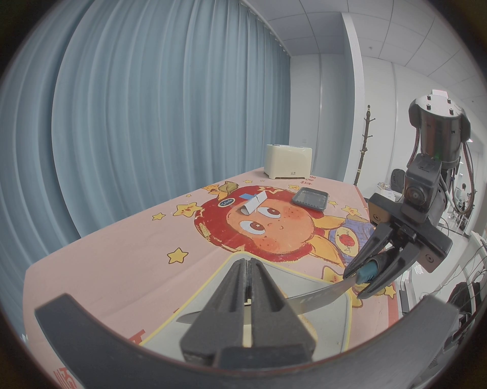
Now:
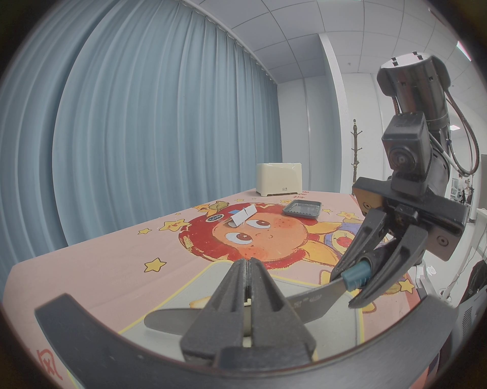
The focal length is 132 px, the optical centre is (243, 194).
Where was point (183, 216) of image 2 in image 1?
[195, 198]
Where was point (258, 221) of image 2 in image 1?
[269, 209]
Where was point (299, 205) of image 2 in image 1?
[307, 194]
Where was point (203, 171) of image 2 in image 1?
[209, 145]
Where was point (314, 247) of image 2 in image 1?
[319, 242]
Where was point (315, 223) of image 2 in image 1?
[322, 216]
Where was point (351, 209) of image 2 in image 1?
[355, 204]
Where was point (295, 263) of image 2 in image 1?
[303, 257]
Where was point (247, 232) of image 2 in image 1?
[260, 221]
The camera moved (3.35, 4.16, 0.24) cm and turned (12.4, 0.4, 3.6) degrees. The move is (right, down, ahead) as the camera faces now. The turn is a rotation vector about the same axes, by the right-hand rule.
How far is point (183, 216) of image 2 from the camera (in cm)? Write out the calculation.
Same point in image 1: (195, 198)
Lens distortion: small
Without the rotation = (195, 198) rotated by (-12.4, -0.4, -3.6) degrees = (194, 230)
Parallax in y = 230 - 216 = 14 px
Pixels from centre = 230 - 194 = 36 px
Depth = (focal length · move down - pixels from centre · move ahead) / parallax = (132 · 4.16 - 36 · 0.24) / 14 = (549.12 - 8.64) / 14 = 540.48 / 14 = 38.6 cm
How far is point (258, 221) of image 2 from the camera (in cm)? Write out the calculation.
Same point in image 1: (269, 209)
Lens distortion: small
Without the rotation = (269, 209) rotated by (-12.4, -0.4, -3.6) degrees = (271, 237)
Parallax in y = 237 - 221 = 16 px
Pixels from centre = 237 - 194 = 43 px
Depth = (focal length · move down - pixels from centre · move ahead) / parallax = (132 · 4.16 - 43 · 0.24) / 16 = (549.12 - 10.32) / 16 = 538.8 / 16 = 33.7 cm
